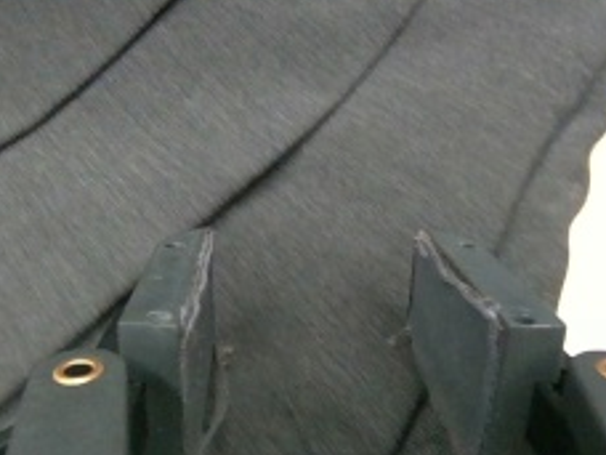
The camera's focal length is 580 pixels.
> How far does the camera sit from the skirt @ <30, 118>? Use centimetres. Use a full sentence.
The camera sees the skirt @ <30, 118> at a depth of 17 centimetres.
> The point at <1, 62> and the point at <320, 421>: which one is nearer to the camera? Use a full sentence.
In this photo, of the point at <1, 62> and the point at <320, 421>, the one closer to the camera is the point at <320, 421>.
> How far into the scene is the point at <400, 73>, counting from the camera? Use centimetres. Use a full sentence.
The z-distance from the camera to the point at <400, 73> is 18 centimetres.
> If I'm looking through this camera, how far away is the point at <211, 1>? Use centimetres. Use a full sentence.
The z-distance from the camera to the point at <211, 1> is 20 centimetres.
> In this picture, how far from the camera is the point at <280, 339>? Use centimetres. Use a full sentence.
The z-distance from the camera to the point at <280, 339> is 12 centimetres.
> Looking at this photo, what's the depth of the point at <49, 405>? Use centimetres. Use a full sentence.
From the viewpoint of this photo, the point at <49, 405> is 6 centimetres away.
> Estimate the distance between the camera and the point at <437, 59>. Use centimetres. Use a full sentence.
The camera sees the point at <437, 59> at a depth of 19 centimetres.
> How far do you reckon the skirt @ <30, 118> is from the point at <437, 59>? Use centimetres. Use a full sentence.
The skirt @ <30, 118> and the point at <437, 59> are 13 centimetres apart.
